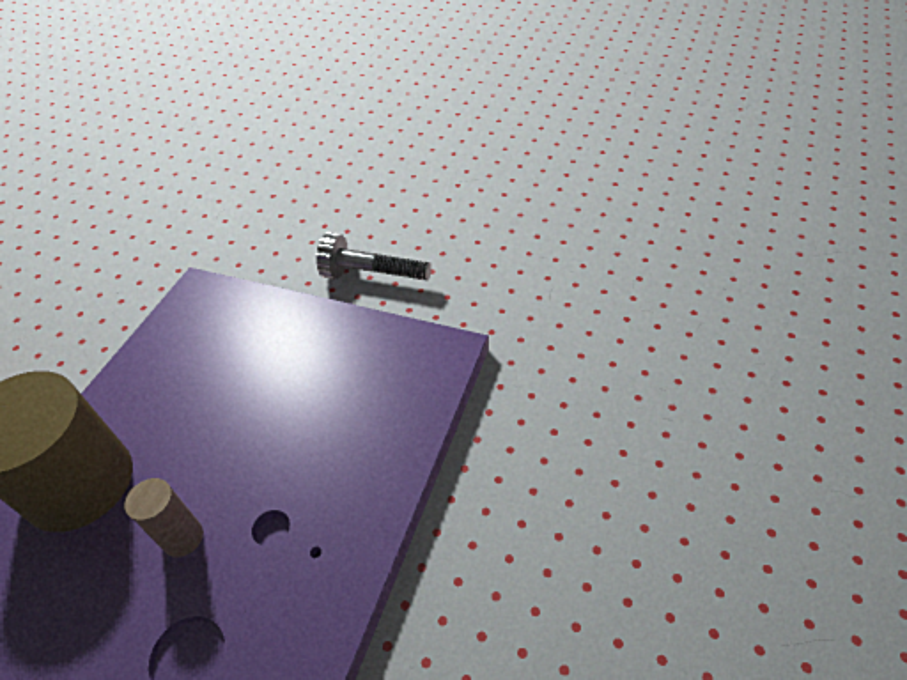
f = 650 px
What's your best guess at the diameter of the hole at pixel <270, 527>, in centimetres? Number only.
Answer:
1.5
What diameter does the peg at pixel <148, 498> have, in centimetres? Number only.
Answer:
1.5
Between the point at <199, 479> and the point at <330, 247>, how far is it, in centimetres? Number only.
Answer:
13.1
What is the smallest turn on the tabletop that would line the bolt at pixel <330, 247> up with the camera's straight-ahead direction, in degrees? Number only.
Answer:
70
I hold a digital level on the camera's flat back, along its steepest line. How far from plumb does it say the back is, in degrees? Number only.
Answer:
50
